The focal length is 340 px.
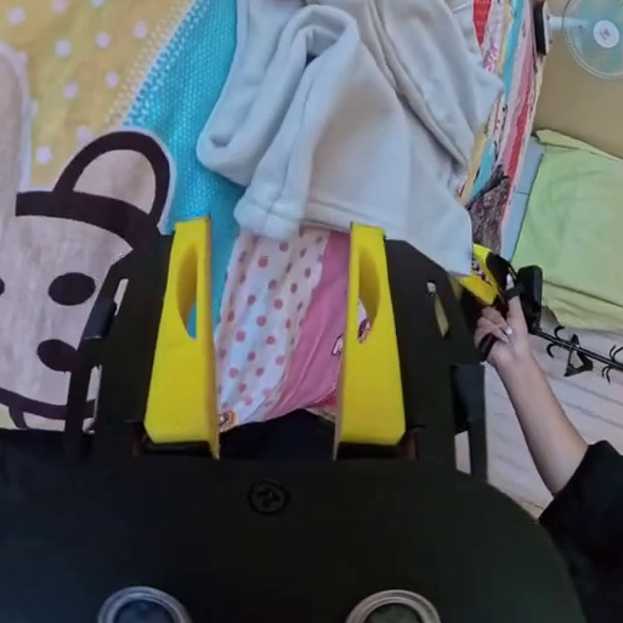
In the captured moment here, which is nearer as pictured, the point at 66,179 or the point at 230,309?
the point at 66,179

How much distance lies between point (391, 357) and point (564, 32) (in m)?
1.46

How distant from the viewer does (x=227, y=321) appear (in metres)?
0.22

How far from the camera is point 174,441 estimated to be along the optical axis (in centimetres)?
6.6

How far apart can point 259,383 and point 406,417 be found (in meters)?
0.21

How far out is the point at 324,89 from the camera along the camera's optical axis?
146 millimetres

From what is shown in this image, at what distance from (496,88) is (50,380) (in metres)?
0.56

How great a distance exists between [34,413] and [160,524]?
0.15 m

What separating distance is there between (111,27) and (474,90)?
41.3 centimetres

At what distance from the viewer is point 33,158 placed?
0.10 m

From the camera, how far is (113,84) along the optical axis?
4.26 inches

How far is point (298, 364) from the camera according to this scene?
302 millimetres

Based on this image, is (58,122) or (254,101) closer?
(58,122)

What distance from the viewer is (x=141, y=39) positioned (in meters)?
0.11

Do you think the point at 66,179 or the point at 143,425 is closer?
the point at 143,425

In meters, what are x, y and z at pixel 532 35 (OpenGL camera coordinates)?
(0.766, 0.838, -0.746)

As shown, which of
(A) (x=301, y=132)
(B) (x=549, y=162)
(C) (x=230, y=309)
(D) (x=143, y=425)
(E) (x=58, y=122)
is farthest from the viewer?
(B) (x=549, y=162)

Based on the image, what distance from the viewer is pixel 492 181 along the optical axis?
0.69m

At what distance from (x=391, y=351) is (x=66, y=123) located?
145 mm

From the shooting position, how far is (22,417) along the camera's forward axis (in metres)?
0.14

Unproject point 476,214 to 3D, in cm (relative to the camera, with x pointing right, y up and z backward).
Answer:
(34.6, 18.6, -64.9)

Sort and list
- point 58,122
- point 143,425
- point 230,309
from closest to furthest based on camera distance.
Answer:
point 143,425 → point 58,122 → point 230,309

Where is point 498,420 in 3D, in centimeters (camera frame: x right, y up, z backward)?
(125.5, -78.8, -214.1)
